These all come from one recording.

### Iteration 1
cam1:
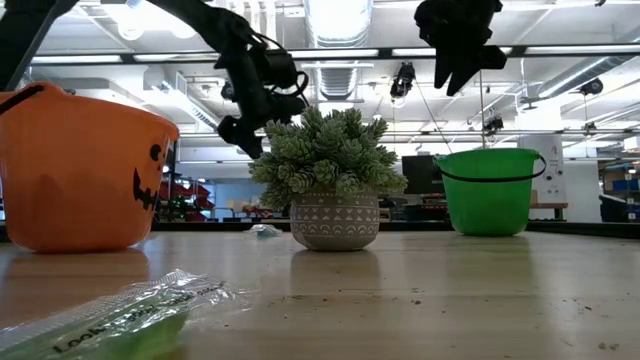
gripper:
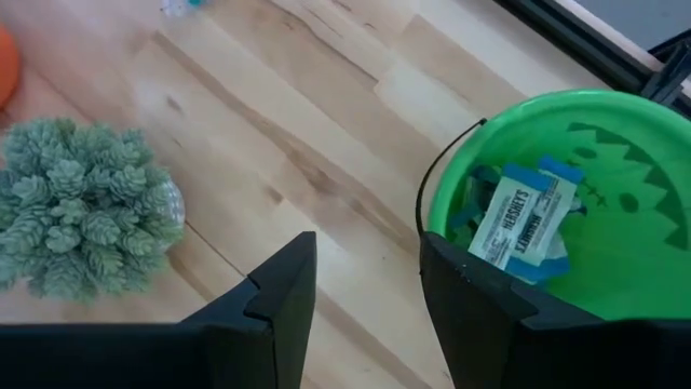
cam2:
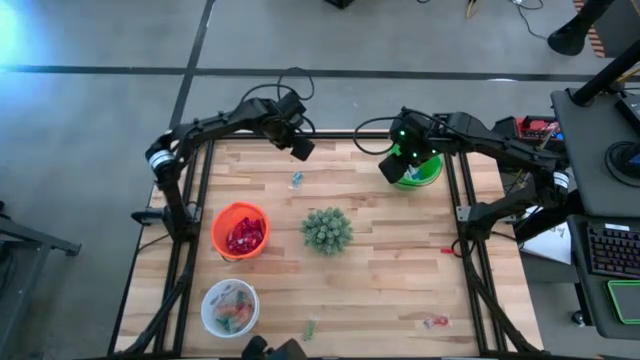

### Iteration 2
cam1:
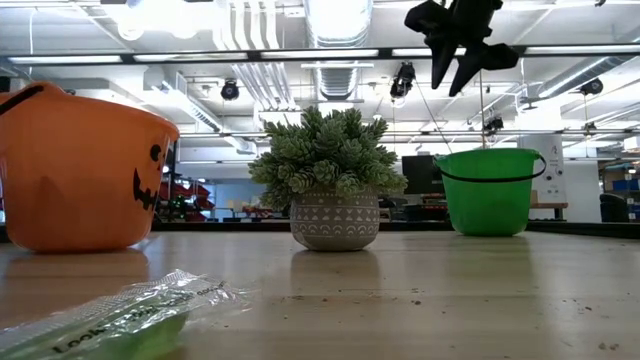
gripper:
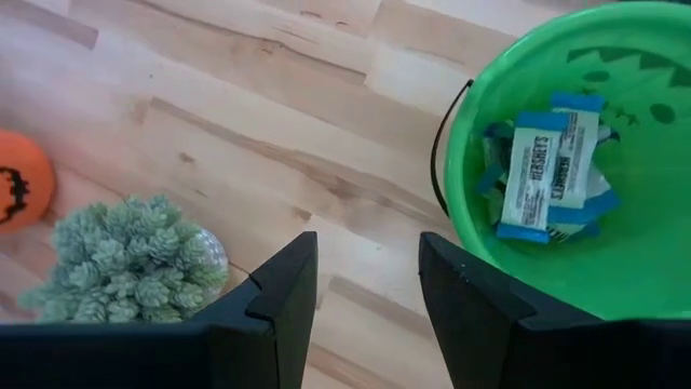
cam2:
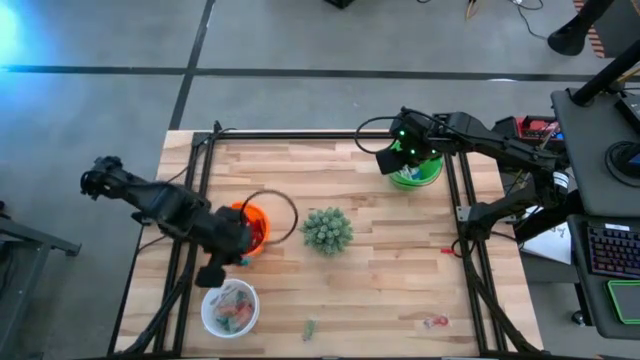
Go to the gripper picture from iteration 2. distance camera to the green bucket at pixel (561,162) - 24.5 centimetres.
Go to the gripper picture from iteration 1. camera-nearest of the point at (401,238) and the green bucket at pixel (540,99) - The green bucket at pixel (540,99).
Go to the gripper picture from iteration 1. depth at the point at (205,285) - 35.3 centimetres.
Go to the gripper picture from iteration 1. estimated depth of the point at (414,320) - 32.8 centimetres.
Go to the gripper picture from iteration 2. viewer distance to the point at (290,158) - 35.5 centimetres.
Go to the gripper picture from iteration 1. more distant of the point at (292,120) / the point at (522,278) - The point at (292,120).
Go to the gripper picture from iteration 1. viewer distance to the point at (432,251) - 9.3 centimetres.
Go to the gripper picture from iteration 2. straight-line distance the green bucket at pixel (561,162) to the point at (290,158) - 23.4 centimetres.
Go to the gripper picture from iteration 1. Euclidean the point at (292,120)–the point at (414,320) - 22.4 centimetres.
